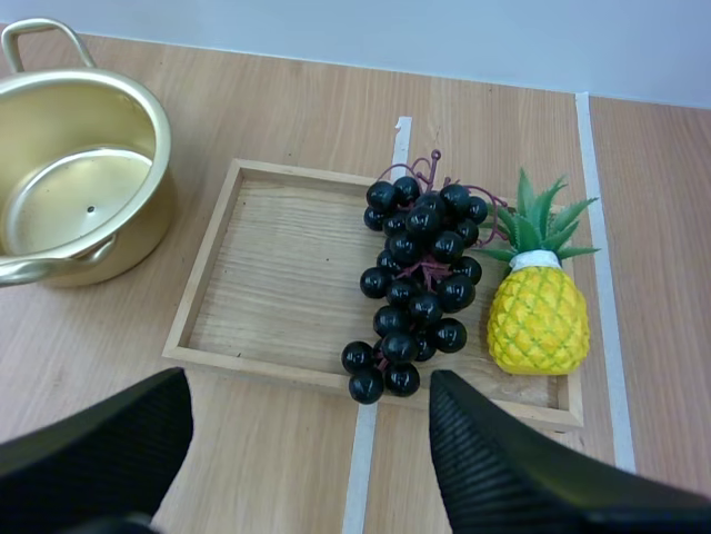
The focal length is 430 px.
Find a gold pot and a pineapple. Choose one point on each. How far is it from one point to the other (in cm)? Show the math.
Gold pot: at (87, 188), depth ≈ 33.9 cm
Pineapple: at (537, 328), depth ≈ 23.9 cm
Difference in the image plane ≈ 33.0 cm
Depth difference = 33.9 − 23.9 = 10.0 cm
Straight-line distance = √(difference in the image plane² + depth difference²) = √(33.0² + 10.0²) = 34.5 cm
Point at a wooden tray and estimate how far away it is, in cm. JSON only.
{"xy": [272, 306], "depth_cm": 30.1}
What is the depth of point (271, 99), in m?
0.396
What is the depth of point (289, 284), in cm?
30.8
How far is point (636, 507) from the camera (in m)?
0.052
